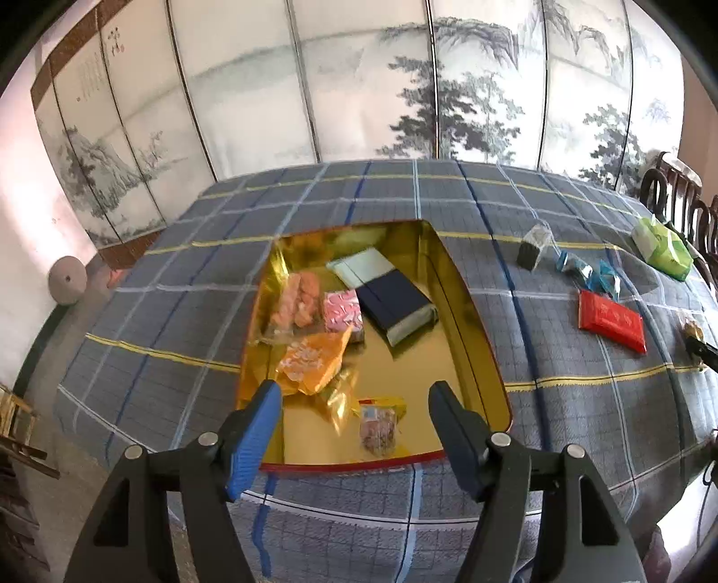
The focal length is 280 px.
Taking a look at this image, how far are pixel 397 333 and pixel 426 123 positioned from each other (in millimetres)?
997

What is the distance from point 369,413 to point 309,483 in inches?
2.87

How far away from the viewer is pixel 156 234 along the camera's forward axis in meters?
1.367

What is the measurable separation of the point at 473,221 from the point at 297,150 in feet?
3.190

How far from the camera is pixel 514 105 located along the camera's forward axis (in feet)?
2.418

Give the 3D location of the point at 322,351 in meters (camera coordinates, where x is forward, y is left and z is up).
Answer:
(0.218, 0.025, -0.033)

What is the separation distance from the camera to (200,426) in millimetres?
211

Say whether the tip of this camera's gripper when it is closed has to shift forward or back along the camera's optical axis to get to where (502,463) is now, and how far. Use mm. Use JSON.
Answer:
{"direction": "back", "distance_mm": 70}

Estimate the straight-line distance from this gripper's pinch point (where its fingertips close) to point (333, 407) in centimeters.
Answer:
9.9

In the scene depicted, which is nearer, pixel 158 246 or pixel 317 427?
pixel 317 427

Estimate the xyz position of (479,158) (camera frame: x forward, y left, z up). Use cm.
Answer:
(94.0, -52.1, 63.0)

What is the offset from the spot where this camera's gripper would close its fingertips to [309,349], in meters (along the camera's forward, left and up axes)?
(0.095, 0.037, 0.002)

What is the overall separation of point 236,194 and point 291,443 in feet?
1.917

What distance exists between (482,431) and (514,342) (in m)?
0.192

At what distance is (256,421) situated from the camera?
0.084m

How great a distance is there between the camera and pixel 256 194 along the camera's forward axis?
0.549 meters

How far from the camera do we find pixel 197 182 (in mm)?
1130

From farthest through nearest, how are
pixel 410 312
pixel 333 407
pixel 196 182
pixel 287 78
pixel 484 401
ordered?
pixel 196 182 → pixel 287 78 → pixel 410 312 → pixel 333 407 → pixel 484 401

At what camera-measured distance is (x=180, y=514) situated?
15.1 centimetres

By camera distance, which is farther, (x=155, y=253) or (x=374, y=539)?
(x=155, y=253)

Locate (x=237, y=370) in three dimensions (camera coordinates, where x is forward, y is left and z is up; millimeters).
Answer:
(252, 116, -60)

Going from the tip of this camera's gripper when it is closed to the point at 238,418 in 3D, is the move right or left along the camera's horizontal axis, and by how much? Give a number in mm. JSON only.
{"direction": "left", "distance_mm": 39}

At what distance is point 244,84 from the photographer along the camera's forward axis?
79.4 cm

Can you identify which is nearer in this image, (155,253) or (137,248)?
(155,253)

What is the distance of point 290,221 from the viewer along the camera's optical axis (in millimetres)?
435

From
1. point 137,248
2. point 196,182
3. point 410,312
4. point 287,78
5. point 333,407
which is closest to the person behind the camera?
point 333,407

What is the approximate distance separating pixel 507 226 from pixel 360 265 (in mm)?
248
